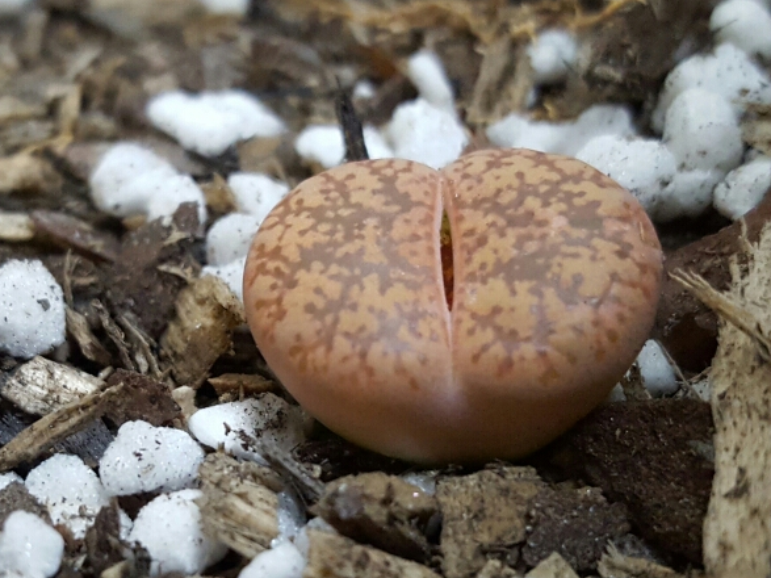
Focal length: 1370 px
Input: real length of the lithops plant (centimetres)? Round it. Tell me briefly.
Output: That's around 2 centimetres.
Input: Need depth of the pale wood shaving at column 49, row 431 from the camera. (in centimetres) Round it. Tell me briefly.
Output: 7 centimetres or so.
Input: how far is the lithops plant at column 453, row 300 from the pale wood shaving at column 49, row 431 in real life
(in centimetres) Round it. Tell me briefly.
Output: Roughly 2 centimetres.
